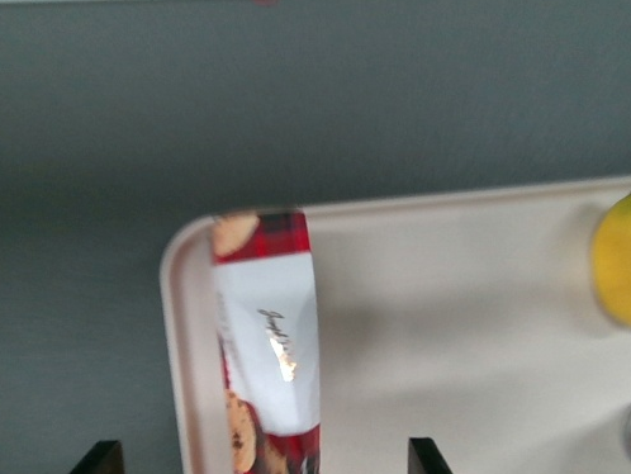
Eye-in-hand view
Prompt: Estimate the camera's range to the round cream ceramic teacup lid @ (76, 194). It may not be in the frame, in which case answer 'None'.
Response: None

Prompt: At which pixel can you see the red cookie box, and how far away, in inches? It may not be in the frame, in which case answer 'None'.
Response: (270, 392), 7.9 inches

